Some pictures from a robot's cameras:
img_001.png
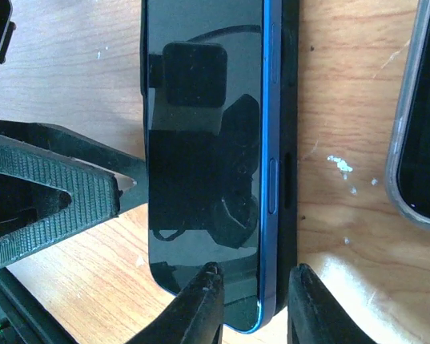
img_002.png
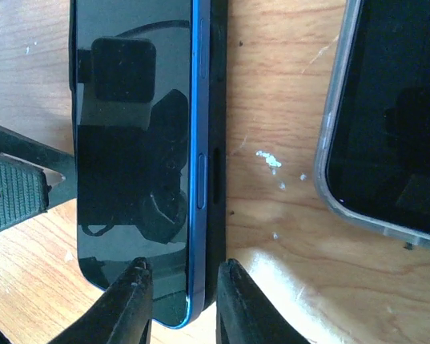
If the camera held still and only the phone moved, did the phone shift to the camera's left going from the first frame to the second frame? yes
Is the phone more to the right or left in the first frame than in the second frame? right
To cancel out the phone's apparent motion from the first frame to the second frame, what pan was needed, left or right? left
